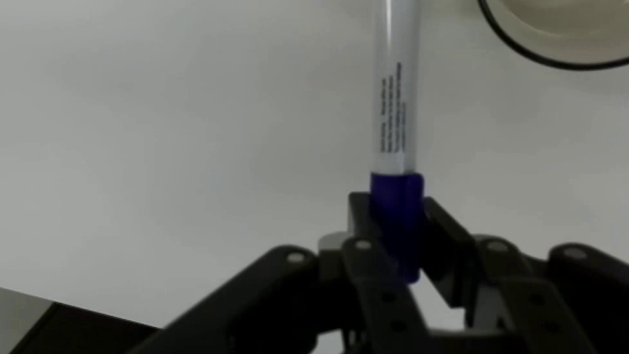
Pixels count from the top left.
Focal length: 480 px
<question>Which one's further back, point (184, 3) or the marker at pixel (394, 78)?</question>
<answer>Point (184, 3).</answer>
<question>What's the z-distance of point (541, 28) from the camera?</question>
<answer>23.9 centimetres.</answer>
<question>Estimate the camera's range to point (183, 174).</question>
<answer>36.2 centimetres.</answer>
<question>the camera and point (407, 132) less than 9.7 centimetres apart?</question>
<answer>Nope.</answer>
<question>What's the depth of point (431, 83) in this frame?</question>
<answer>29.2 centimetres.</answer>
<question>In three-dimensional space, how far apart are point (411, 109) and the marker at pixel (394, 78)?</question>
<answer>1.2 centimetres.</answer>
